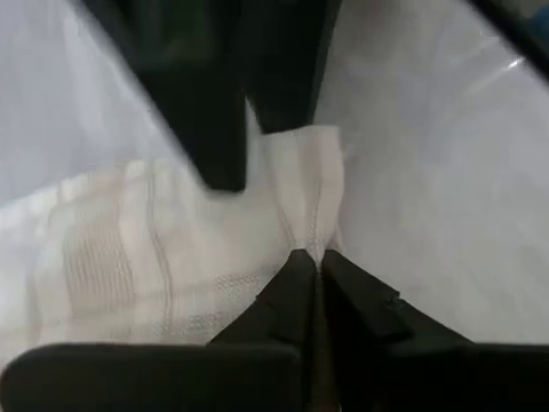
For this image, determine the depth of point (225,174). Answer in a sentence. I'd say 8.8 centimeters.
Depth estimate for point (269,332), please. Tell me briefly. 6.2 centimeters or so.
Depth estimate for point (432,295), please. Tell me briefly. Looks like 10.5 centimeters.
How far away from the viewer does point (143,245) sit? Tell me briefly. Roughly 13.1 centimeters.
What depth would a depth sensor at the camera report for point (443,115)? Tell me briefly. Depth: 12.7 centimeters.
